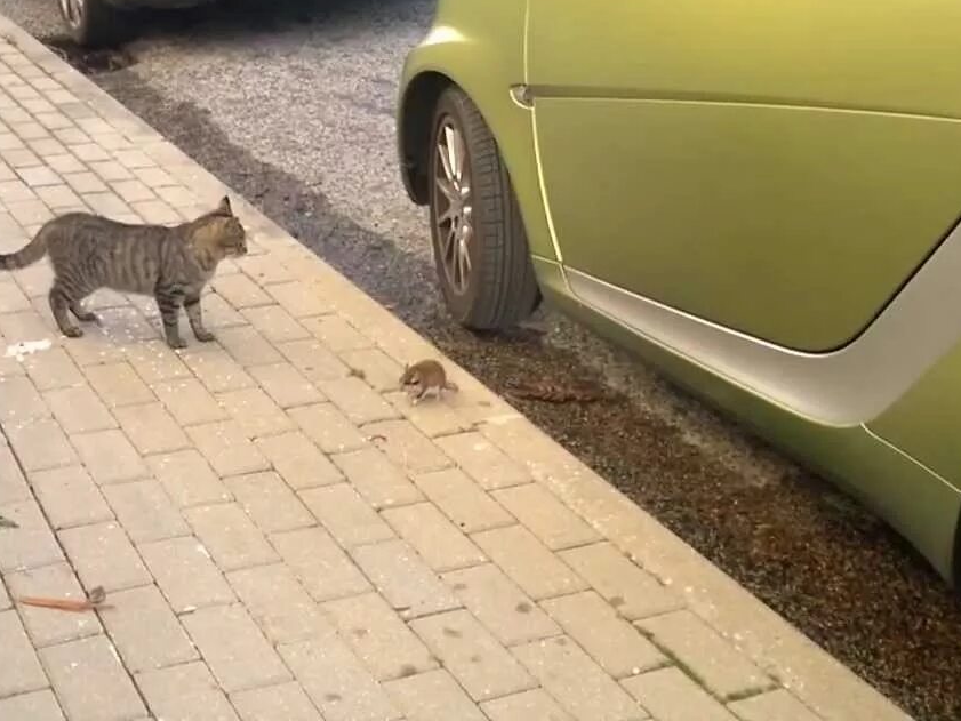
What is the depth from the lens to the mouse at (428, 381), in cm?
466.8
